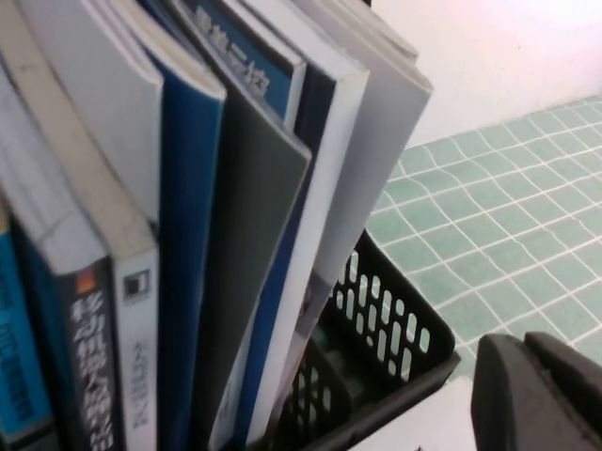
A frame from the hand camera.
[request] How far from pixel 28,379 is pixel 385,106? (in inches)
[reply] approximately 6.4 inches
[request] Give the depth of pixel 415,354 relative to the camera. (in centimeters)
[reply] approximately 40.1 centimeters
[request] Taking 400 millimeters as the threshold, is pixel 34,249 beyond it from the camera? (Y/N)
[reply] N
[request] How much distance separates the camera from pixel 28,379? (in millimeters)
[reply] approximately 216 millimeters
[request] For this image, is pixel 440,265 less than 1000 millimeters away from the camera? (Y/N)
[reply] Y
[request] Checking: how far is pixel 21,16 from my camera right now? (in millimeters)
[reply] approximately 246 millimeters
